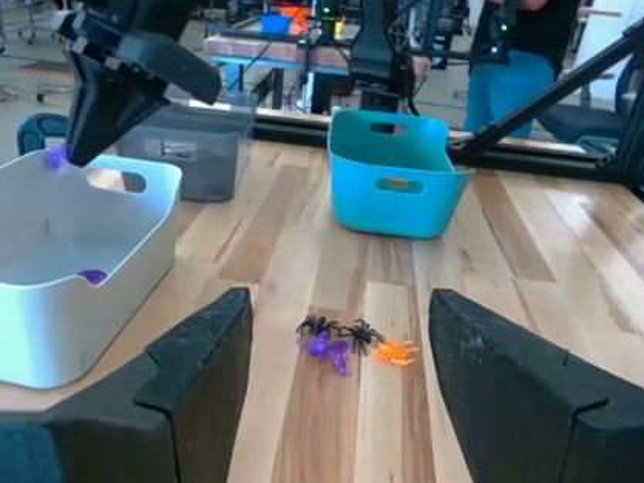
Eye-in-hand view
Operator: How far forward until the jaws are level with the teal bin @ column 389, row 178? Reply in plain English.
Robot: The forward offset of the teal bin @ column 389, row 178 from the gripper's fingertips along the tool axis is 36.0 cm.
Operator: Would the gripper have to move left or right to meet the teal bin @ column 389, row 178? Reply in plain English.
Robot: To bring the tool in line with the teal bin @ column 389, row 178, nudge it right.
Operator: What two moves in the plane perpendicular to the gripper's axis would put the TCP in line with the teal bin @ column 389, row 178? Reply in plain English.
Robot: To center the teal bin @ column 389, row 178 on the tool axis, the gripper moves 7.2 cm to the right and 6.0 cm down.
